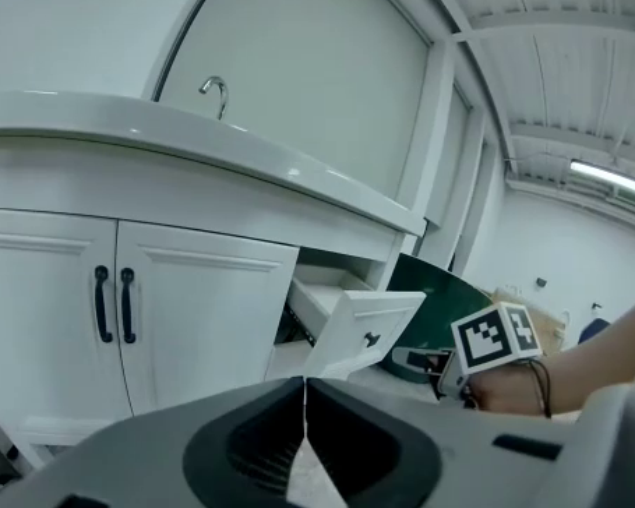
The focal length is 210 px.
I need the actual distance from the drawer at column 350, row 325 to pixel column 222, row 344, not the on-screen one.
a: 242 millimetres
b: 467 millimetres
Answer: a
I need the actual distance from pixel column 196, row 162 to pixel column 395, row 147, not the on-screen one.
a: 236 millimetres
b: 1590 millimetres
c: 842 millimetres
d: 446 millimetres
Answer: b
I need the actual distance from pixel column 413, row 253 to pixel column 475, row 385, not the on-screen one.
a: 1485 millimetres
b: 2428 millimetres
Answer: b
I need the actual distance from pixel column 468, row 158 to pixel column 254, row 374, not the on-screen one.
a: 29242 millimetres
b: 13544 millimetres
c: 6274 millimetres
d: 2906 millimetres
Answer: d
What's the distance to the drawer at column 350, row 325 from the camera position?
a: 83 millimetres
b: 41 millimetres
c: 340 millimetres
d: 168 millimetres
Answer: c
